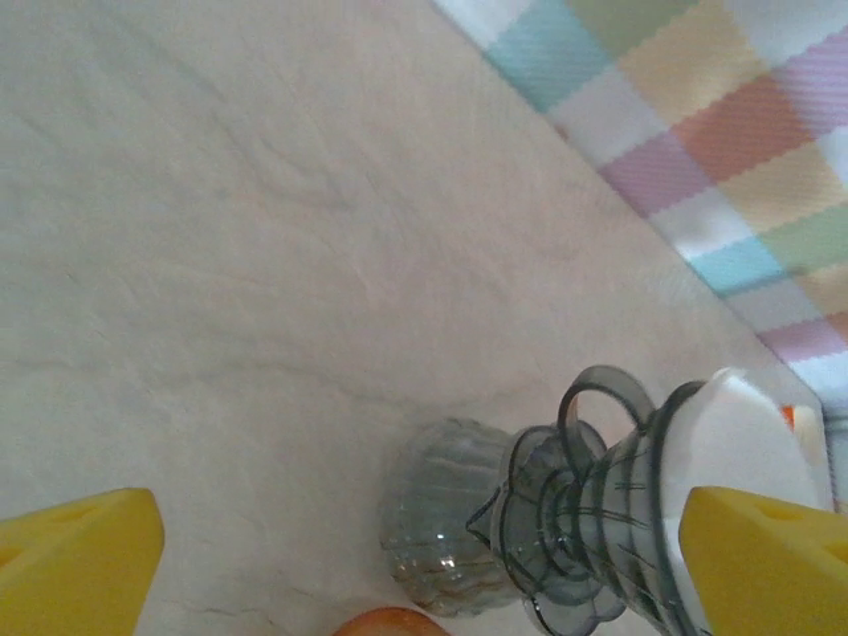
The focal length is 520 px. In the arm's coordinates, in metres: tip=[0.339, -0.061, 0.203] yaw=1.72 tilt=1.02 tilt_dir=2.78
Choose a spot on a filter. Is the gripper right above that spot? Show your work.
Filter: at (742, 444)
Spot straight below the gripper: (159, 525)
Offset right in the picture: about 0.132 m
Offset up in the picture: about 0.024 m
Picture right, in the arm's axes = (cos(yaw), sin(yaw)) = (cos(1.72), sin(1.72)) = (-0.149, 0.989)
Picture up, in the arm's axes = (-sin(yaw), cos(yaw)) = (-0.989, -0.149)
Move = offset right * picture right + offset up * picture up = 0.132 * (-0.149, 0.989) + 0.024 * (-0.989, -0.149) = (-0.043, 0.127) m
New position = tip + move = (0.339, -0.061) + (-0.043, 0.127) = (0.296, 0.066) m
Length of the move = sqrt((-0.043)^2 + 0.127^2) = 0.134 m
Lined up (within 0.02 m)? 0.134 >= 0.02, so no
